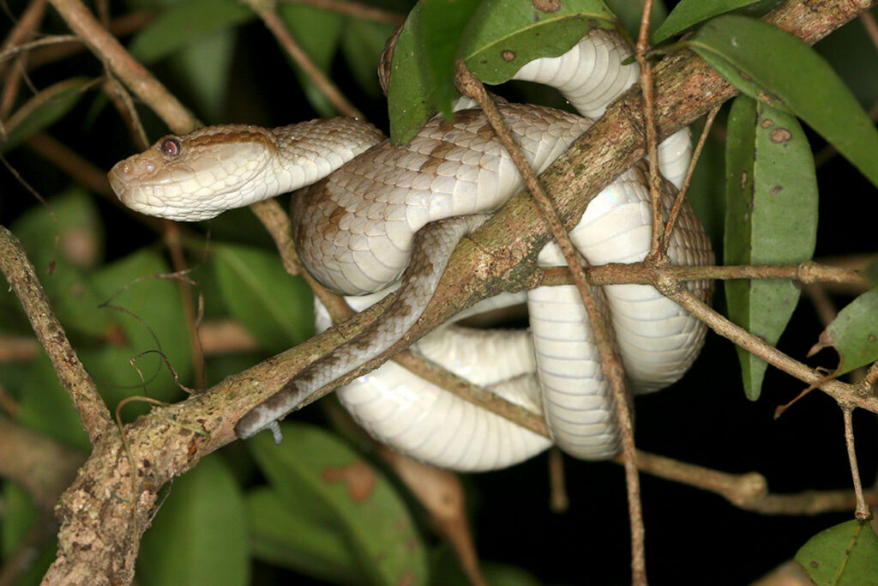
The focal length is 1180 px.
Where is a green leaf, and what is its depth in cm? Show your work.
Location: (766, 220)
Opposite edges: (754, 399), (769, 106)
Apparent span = √((769 − 754)² + (399 − 106)²) = 293 px
Real span ≈ 8.3 cm
Distance from the camera = focal length × real span ÷ apparent span = 1180 × 8.3 ÷ 293 = 33.4 cm
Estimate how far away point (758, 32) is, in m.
0.288
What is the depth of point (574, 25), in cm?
32.5
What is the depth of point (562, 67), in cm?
35.9
